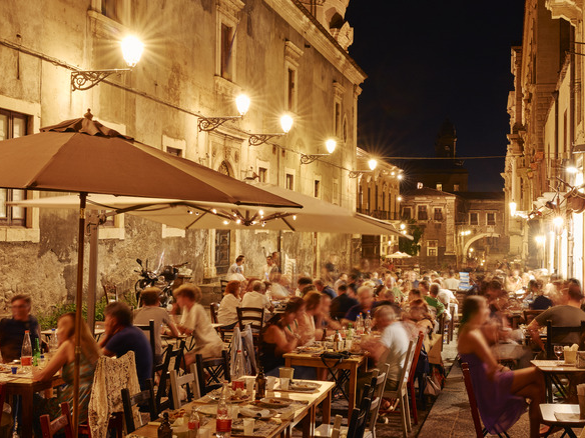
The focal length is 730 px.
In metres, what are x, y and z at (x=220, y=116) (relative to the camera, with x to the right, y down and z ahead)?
(-1.94, -2.78, 19.69)

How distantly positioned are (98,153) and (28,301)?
4.61 meters

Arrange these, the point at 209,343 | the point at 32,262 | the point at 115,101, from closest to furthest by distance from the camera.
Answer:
the point at 209,343 < the point at 32,262 < the point at 115,101

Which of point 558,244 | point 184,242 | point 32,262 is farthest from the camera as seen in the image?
point 558,244

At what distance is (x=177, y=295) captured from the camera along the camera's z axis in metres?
9.64

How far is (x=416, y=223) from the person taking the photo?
77666 mm

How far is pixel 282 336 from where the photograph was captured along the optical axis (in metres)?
8.90

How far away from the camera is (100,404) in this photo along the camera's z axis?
18.0ft

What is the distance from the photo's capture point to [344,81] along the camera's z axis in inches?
1367

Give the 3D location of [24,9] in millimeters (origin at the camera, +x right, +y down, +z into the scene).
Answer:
(-4273, -3347, 11666)

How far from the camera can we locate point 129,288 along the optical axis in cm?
1498

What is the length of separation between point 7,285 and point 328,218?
17.0 ft

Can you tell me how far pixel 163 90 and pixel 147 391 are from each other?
11.9m

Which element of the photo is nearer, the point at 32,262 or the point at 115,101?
the point at 32,262

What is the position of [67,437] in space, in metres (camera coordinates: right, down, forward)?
(-1.43, 1.39, 4.66)

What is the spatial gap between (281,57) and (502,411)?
20332mm

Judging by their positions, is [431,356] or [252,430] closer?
[252,430]

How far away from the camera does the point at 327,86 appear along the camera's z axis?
3132 cm

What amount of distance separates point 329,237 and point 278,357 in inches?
871

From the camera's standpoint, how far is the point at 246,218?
11076 millimetres

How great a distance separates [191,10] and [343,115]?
1695 centimetres

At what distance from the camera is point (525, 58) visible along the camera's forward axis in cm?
4169

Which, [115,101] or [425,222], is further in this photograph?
[425,222]
